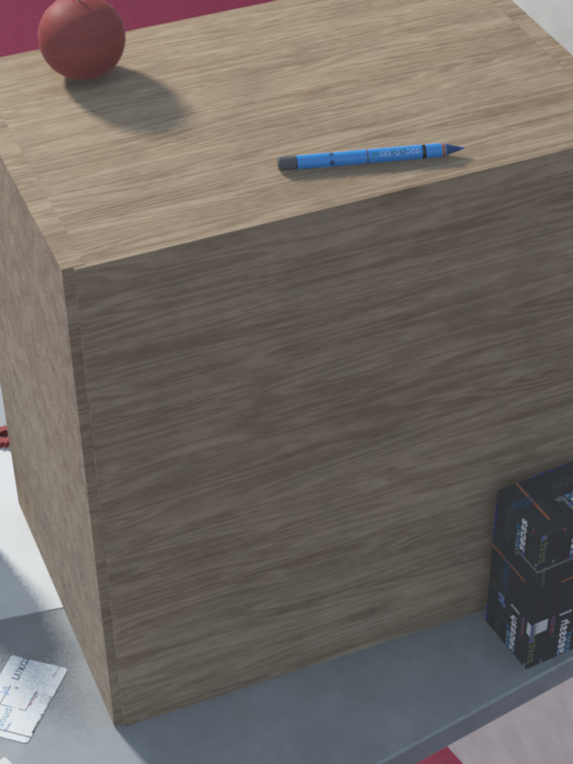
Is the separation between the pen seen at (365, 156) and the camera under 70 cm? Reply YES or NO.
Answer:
NO
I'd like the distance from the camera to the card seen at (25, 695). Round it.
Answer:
151 cm
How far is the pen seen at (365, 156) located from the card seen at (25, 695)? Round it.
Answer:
57 cm
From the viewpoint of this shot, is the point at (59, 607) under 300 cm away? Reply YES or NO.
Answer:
YES
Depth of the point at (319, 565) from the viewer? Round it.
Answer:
145 cm
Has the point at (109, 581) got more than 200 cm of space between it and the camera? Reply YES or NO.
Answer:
NO
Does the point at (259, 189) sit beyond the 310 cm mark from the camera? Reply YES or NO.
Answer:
NO
